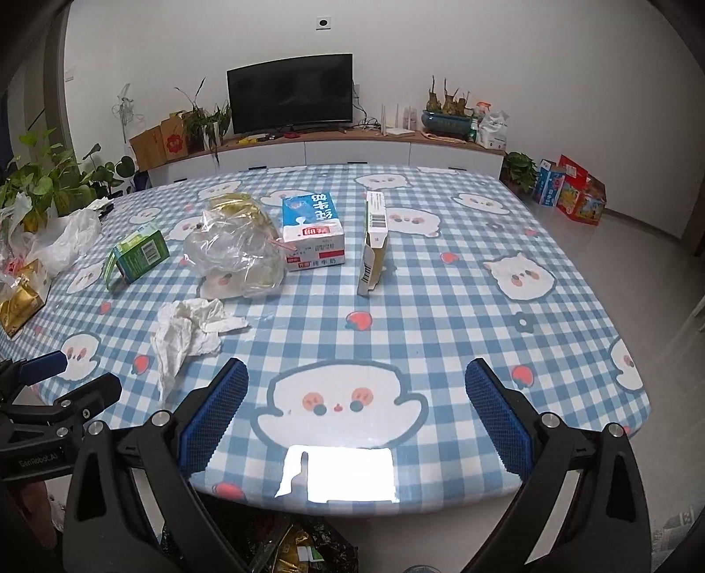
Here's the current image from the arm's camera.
lens-to-point at (581,230) distance	1.414 metres.
3D distance between the point at (463,359) and the point at (488,199)	0.368 metres.
the point at (488,199)/the point at (399,352) closer to camera	The point at (399,352).
the point at (142,183) range from camera	1.327 metres.
